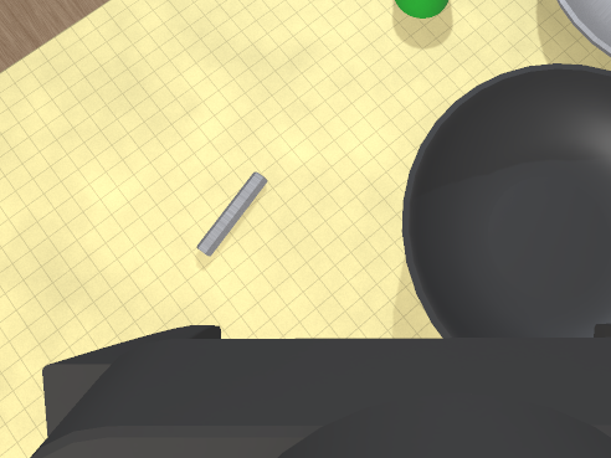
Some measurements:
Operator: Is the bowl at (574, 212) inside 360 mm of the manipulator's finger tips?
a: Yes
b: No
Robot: a: Yes
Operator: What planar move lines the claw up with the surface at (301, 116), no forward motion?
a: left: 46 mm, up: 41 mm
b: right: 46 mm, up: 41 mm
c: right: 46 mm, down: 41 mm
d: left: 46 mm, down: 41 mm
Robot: a: left: 46 mm, up: 41 mm
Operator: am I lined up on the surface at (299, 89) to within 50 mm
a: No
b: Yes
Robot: a: No
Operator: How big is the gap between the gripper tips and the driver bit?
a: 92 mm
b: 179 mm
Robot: b: 179 mm
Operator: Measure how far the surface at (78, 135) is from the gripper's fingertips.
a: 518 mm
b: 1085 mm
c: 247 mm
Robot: c: 247 mm
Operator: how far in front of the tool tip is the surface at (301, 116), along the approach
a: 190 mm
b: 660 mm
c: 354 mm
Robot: a: 190 mm
